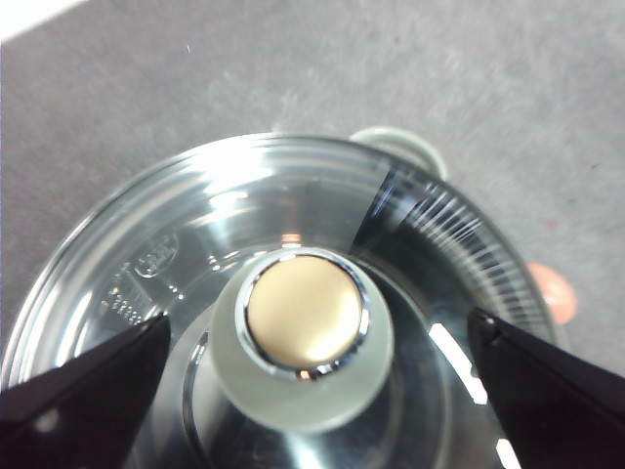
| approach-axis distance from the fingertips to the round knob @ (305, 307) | 0.8 inches |
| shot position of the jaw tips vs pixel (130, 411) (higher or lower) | Higher |
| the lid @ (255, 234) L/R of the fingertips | Left |
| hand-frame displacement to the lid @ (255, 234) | Left: 1.6 inches / down: 1.0 inches / forward: 5.7 inches |
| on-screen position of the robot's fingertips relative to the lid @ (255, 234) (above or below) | Below |
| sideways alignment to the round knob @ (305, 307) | Left: 0.2 inches |
